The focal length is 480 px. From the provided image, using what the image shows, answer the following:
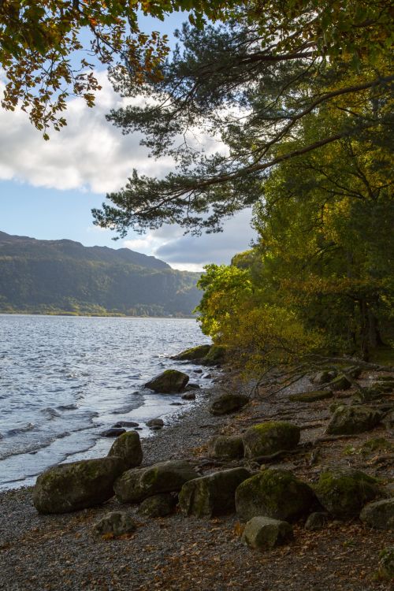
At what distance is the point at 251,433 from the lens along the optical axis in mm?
12453

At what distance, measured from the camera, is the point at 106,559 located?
780 centimetres

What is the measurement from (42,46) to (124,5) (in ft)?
3.71

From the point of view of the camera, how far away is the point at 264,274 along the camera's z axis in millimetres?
37375

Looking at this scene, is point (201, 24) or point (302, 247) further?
point (302, 247)

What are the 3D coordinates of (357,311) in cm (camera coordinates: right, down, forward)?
(998, 101, 2994)

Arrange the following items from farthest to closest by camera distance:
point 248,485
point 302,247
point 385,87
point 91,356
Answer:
point 91,356 > point 302,247 > point 385,87 > point 248,485

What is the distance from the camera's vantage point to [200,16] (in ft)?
19.5

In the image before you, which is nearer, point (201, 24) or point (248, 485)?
point (201, 24)

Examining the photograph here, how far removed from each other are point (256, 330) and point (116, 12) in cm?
1585

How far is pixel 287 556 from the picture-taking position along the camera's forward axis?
22.5ft

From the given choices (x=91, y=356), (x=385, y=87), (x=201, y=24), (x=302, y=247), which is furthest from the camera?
(x=91, y=356)

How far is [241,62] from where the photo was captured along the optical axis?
42.9ft

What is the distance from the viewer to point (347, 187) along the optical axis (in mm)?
21719

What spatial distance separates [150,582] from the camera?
677 centimetres

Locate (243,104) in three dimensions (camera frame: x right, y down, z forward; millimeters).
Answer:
(1379, -5718, 14391)

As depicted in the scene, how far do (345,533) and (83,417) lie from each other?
65.2 feet

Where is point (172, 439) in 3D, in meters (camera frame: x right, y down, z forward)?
(-0.98, 5.65, 18.89)

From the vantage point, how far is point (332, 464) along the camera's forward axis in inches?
419

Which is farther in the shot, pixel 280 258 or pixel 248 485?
pixel 280 258

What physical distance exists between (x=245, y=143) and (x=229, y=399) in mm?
12408

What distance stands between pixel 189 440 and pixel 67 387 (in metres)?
20.9

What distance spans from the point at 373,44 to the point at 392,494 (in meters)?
6.92
